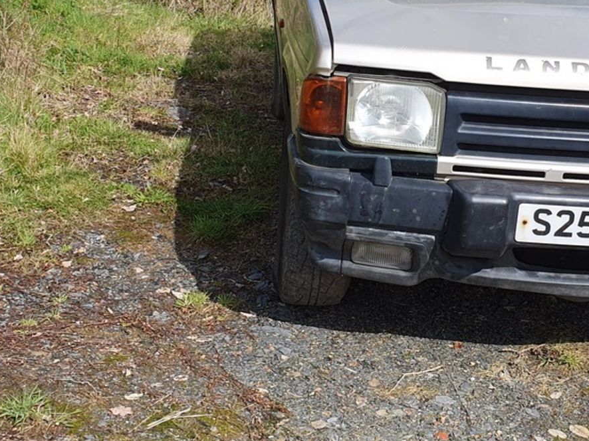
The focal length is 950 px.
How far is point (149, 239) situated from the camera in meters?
4.30

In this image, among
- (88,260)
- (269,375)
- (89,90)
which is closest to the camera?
(269,375)

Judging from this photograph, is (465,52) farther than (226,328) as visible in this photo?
No

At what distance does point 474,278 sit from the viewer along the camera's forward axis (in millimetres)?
2985

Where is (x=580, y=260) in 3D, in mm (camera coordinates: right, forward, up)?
(939, 3094, -134)

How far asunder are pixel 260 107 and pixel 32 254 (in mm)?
2554

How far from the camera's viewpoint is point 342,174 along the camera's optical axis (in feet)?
9.44

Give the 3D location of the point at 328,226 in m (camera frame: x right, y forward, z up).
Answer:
(0.11, 2.92, -0.02)

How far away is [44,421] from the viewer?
114 inches

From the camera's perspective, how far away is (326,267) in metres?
3.08

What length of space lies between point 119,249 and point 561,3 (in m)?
2.12

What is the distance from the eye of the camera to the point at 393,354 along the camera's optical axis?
3.40 meters

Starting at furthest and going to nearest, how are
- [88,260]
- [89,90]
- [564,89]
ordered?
[89,90] > [88,260] > [564,89]

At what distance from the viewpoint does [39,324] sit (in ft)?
11.5

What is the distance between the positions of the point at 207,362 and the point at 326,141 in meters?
0.91

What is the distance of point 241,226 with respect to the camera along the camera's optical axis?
14.6 feet

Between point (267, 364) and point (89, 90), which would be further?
point (89, 90)

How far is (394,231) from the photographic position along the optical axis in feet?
9.50

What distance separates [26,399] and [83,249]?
1255 mm

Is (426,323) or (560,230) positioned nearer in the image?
(560,230)

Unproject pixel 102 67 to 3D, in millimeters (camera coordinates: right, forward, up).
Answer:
(-1343, 6747, 1081)

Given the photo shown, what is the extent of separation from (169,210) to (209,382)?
63.0 inches

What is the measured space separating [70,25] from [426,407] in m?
5.01
